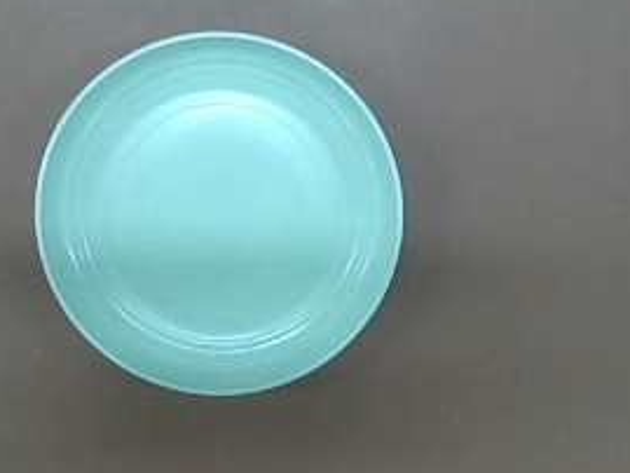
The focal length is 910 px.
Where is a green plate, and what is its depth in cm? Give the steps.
Position in the image: (218, 197)
Edges: (36, 214), (401, 214)
Size in pixels = 401 - 36 = 365 px
Real size ≈ 19.7 cm
Depth = focal length * real size / size in pixels = 910 * 19.7 / 365 = 49.1 cm
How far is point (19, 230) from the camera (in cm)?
51.4
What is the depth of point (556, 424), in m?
0.531
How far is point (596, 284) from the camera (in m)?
0.521
